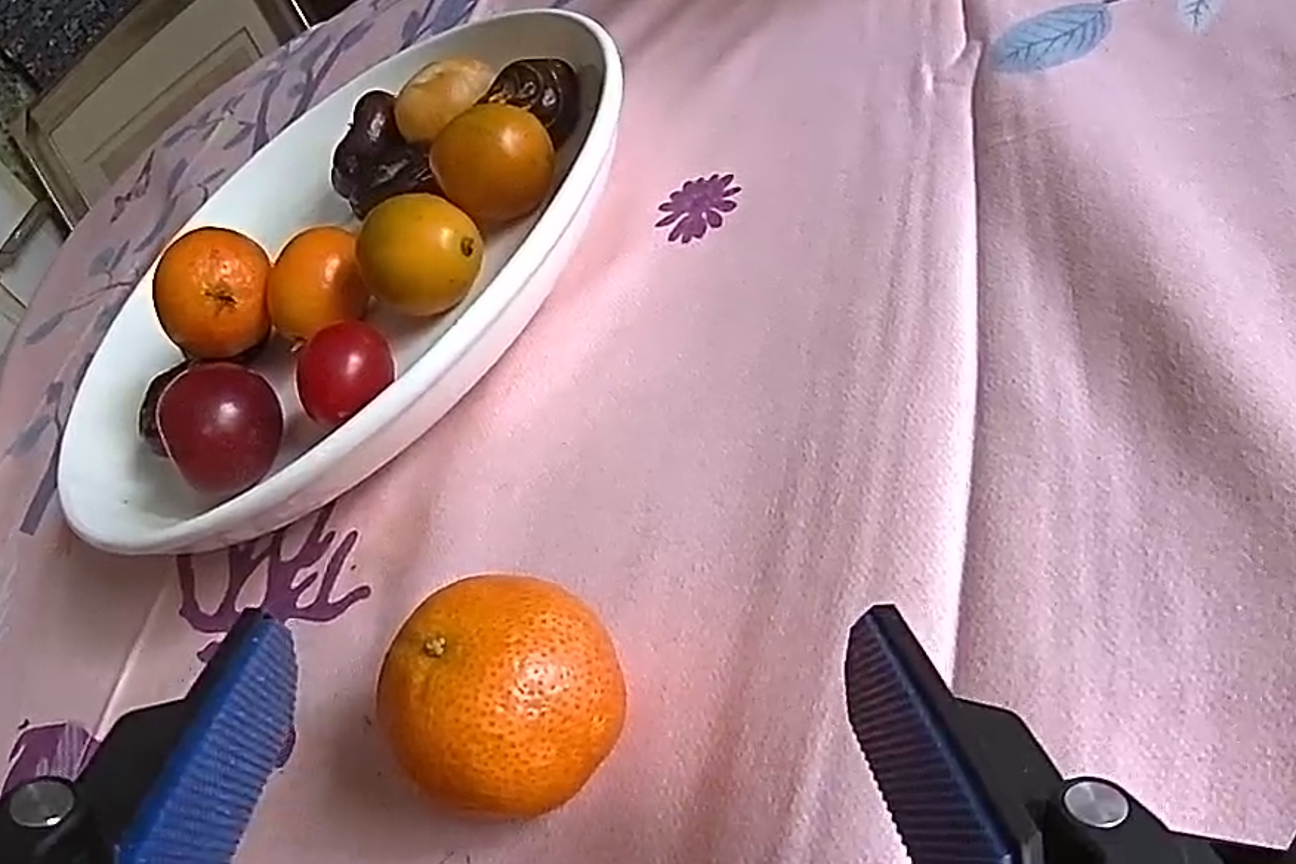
[request] Could a parallel gripper set to 5.5 centimeters close around the big orange near (497, 681)?
[reply] yes
[request] How far off is the big orange near (497, 681) from whoever took this picture? Use centimeters. Number only.
[reply] 14.6
[request] How far back from the lens is the plate? Use centimeters. Number only.
[reply] 30.0
[request] how far is the plate near (120, 494) from the big orange near (497, 681) in real life
Use centimeters. Number only.
[reply] 21.5
